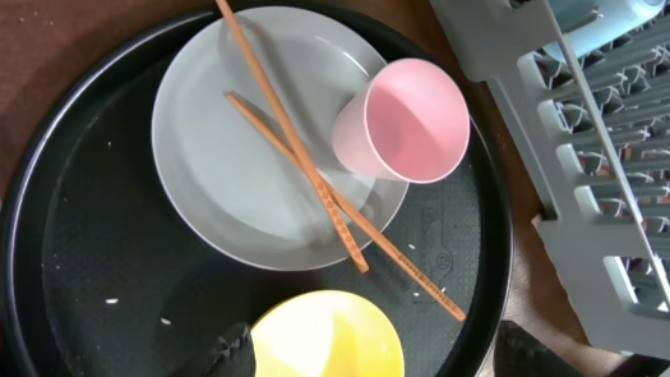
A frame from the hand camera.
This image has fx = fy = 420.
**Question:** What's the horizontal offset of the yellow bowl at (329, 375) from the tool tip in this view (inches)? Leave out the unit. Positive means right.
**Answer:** -1.4

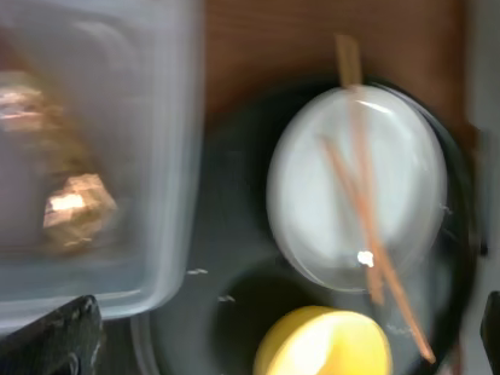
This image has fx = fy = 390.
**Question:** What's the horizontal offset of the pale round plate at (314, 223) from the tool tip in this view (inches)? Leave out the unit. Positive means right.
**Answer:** 0.7

